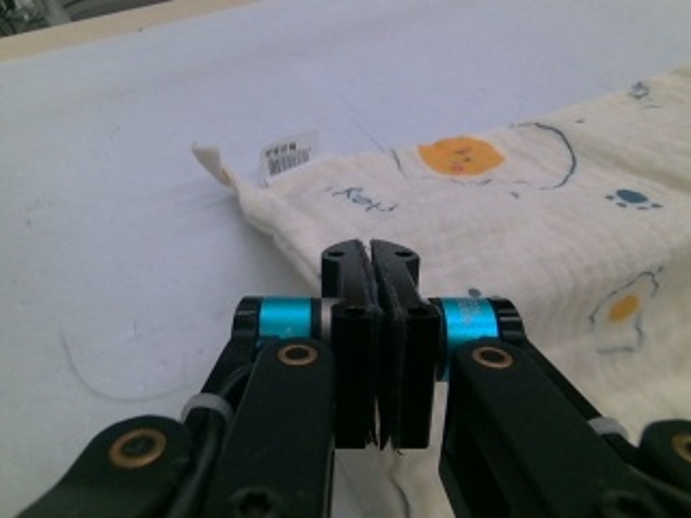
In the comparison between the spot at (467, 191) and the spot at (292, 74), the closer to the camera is the spot at (467, 191).
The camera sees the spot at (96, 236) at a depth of 0.176 metres.
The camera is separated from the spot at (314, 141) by 0.216 metres.
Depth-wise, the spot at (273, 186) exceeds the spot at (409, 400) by 0.107 metres.
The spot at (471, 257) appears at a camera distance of 0.150 metres.
